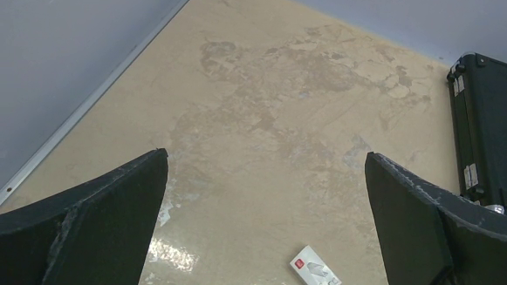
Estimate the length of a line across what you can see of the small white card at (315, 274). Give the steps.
Real span ≈ 2.9 cm
Opposite edges: (305, 283), (326, 265)
Span in the image = sqrt((326 - 305)^2 + (283 - 265)^2) = 28 px
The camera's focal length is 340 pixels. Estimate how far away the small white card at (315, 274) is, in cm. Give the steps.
Depth = focal length * real span / span in the image = 340 * 2.9 / 28 = 35.2 cm
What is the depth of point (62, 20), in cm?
39.3
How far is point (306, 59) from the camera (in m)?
0.570
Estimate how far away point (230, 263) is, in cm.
36.9
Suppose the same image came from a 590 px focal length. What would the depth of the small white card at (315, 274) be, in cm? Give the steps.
Depth = focal length * real span / span in the image = 590 * 2.9 / 28 = 61.1 cm
